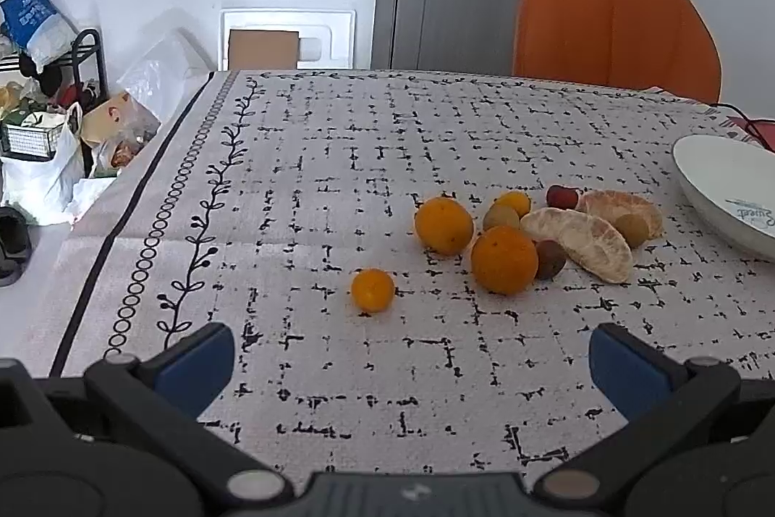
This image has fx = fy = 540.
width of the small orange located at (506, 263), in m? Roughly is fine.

~0.04 m

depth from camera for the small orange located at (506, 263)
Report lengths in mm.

~322 mm

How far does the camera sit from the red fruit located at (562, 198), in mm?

~417 mm

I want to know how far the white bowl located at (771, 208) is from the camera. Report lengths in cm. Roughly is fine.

~46 cm

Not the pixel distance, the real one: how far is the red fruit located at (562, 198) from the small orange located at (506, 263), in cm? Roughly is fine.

~12 cm

